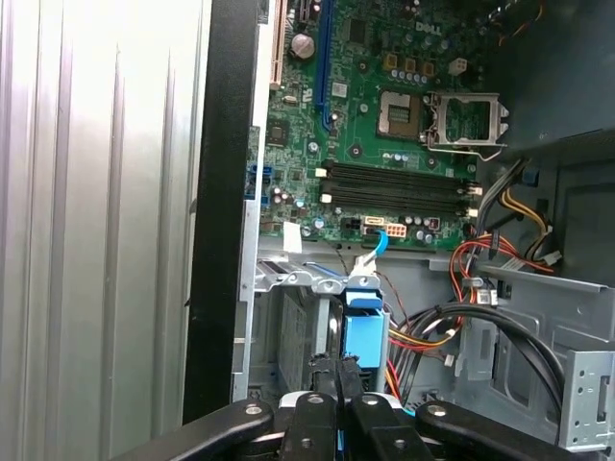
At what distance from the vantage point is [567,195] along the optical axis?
39.8 cm

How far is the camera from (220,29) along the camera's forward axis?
156 millimetres

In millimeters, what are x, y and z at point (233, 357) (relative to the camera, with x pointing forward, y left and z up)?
(167, 32, -54)

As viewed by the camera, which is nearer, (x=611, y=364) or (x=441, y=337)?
(x=611, y=364)

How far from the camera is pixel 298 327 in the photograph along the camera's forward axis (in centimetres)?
26.5

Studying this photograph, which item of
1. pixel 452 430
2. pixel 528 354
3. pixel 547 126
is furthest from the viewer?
pixel 547 126

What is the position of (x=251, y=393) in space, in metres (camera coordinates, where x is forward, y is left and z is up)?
(0.330, 0.049, -0.138)

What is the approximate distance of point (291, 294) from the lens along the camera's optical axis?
294 millimetres

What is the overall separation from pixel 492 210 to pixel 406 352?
0.182 m

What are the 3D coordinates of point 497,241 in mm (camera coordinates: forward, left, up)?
(337, -169, -6)

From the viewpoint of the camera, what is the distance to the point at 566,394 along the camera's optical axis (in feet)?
0.748

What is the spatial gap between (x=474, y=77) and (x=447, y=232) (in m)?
0.154

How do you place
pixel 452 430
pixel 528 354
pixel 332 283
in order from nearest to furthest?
pixel 452 430, pixel 332 283, pixel 528 354

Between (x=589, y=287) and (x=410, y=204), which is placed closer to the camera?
(x=589, y=287)

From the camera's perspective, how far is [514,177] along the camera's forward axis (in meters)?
0.365

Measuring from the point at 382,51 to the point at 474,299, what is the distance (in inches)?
9.55

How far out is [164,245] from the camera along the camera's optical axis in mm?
325

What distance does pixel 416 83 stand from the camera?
353 millimetres

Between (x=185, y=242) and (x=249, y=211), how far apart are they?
0.595 ft

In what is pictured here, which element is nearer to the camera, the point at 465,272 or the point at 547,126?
the point at 547,126

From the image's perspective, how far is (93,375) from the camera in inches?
12.30

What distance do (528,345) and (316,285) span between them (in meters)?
0.193
